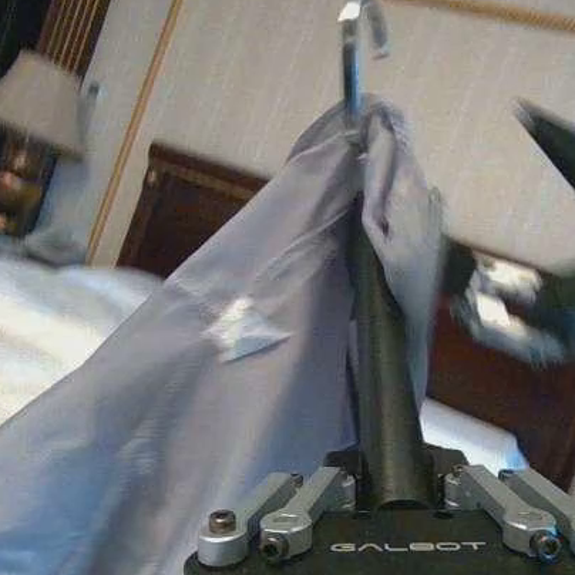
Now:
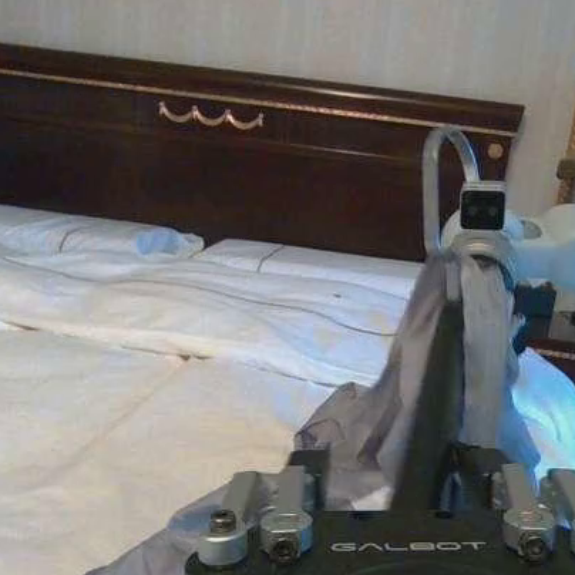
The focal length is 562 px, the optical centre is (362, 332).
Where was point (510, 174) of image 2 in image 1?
out of view
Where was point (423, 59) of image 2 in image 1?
[559, 239]
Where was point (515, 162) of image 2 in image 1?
out of view
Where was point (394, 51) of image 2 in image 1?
[532, 227]
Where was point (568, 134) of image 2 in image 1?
out of view
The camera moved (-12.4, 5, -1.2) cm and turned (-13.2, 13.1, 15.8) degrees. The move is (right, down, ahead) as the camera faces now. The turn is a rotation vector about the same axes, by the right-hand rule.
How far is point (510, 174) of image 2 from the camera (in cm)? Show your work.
Same point in image 1: out of view, so can't triangulate
Depth by eye: about 179.4 cm
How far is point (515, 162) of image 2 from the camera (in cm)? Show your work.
Same point in image 1: out of view, so can't triangulate
Depth by eye: about 177.7 cm
